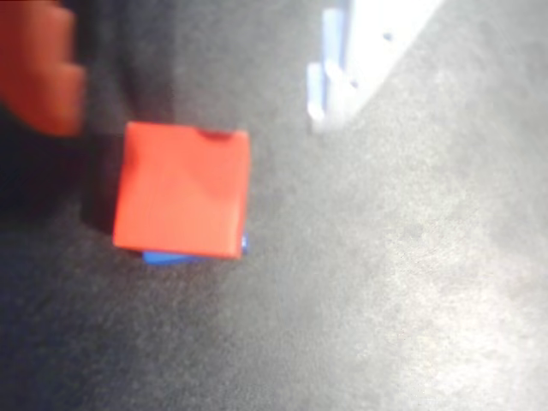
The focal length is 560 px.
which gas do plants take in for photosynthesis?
carbon dioxide

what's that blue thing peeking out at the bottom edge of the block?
part of a blue object, maybe another block

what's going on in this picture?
a red block sits on top of something blue on a dark grey surface, with an orange gripper finger at the left and a white one at the top.

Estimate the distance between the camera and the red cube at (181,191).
That's 95 mm.

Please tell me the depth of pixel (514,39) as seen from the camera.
Its depth is about 121 mm.

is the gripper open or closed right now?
it looks open, with its two fingers spread apart.

